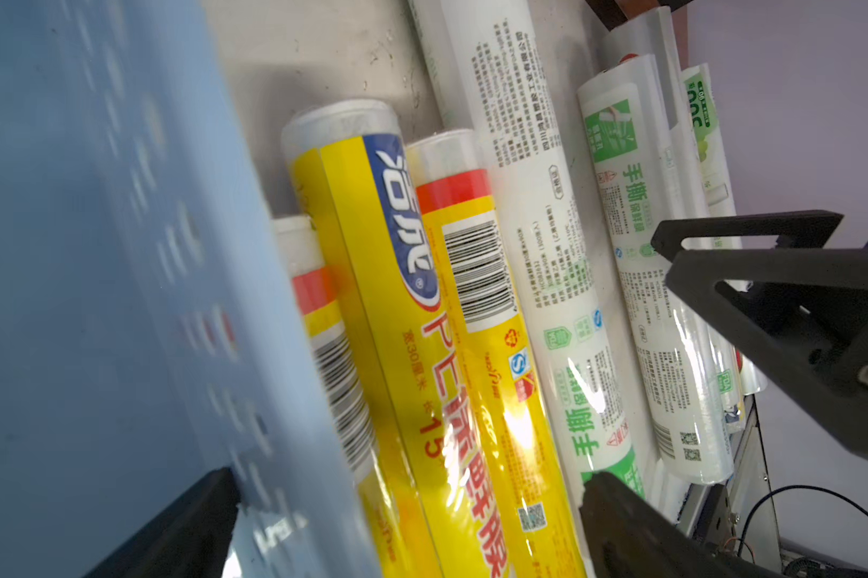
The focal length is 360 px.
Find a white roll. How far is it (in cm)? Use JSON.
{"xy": [621, 98], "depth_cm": 24.7}
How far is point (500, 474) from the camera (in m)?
0.144
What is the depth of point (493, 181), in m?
0.161
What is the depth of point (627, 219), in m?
0.262
